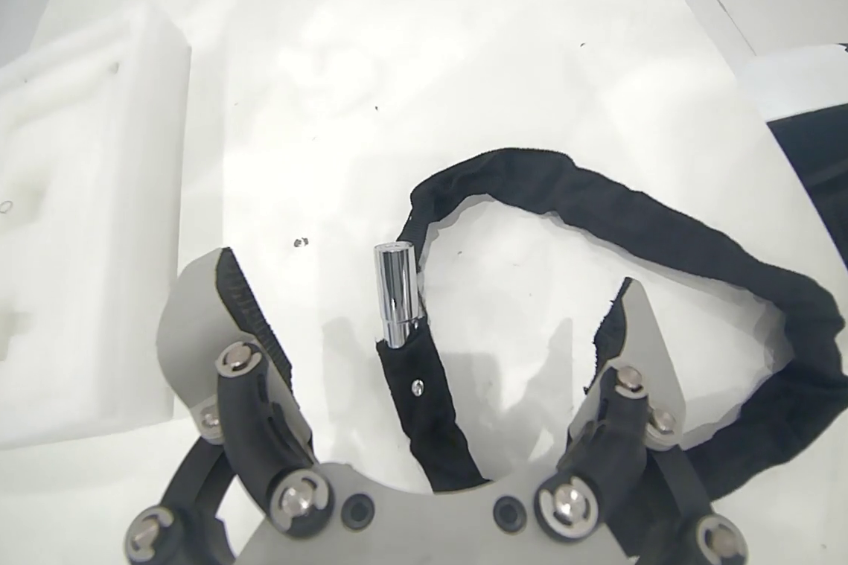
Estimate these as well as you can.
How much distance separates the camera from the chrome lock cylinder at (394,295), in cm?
16.4
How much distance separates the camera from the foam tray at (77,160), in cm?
21.9
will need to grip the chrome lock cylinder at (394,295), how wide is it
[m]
0.020
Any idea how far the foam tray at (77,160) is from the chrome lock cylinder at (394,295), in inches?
9.4
